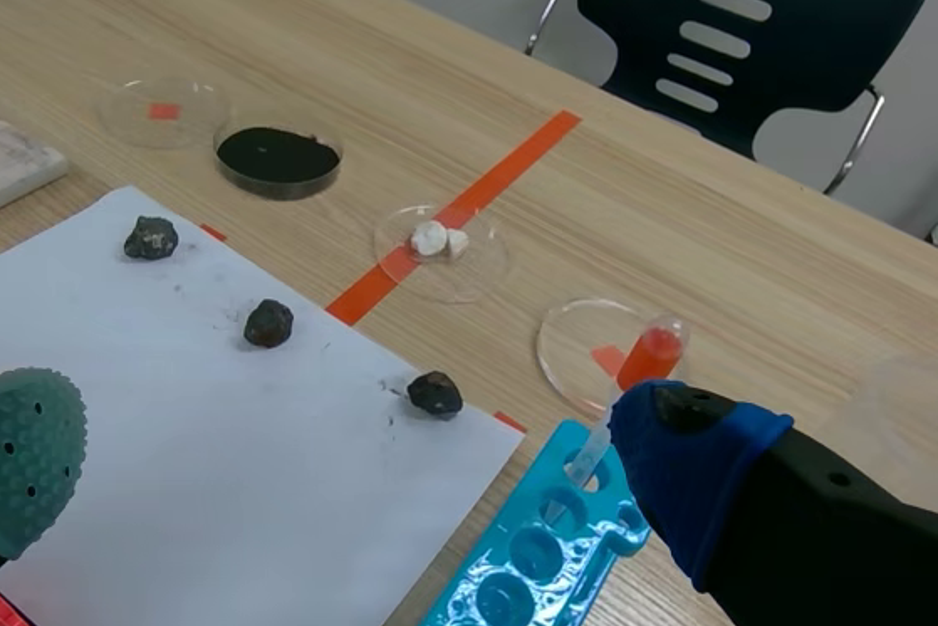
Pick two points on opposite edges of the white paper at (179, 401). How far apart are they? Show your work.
Actual span ≈ 20.9 cm
Endpoints: (23, 611), (271, 279)
Span in pixels = √((271 - 23)² + (611 - 279)²) = 414 px
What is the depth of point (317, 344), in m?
0.36
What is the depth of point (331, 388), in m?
0.34
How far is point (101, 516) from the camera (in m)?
0.28
